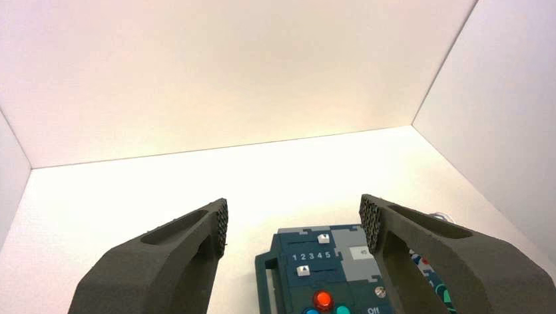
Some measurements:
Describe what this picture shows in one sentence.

Two dark gripper fingers reach over a pale surface with light walls around it, towards a dark panel with switches, the numbers 1 to 5 and coloured buttons.

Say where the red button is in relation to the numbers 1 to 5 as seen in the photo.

The red button is below the row of numbers, on the same dark panel.

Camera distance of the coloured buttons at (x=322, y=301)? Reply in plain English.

Somewhere near 17.3 inches.

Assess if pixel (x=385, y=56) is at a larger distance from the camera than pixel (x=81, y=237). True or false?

True.

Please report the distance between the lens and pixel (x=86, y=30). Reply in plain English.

It's roughly 20.4 inches from the lens.

